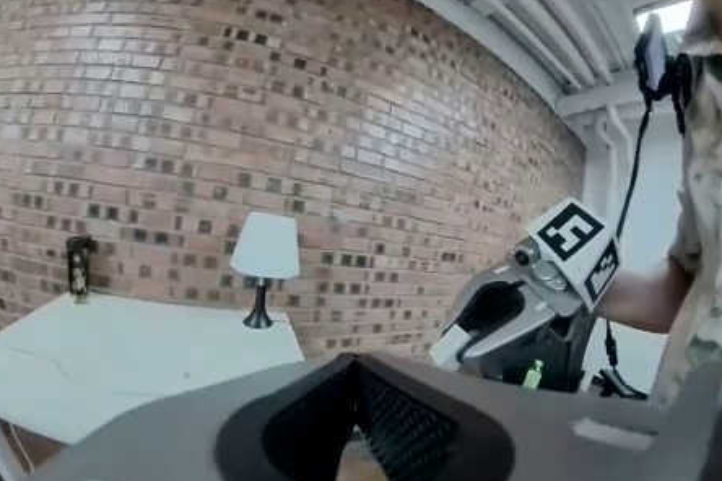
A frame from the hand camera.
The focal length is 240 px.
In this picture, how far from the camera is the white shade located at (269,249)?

26.1 in

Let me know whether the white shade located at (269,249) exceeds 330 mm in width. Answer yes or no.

No

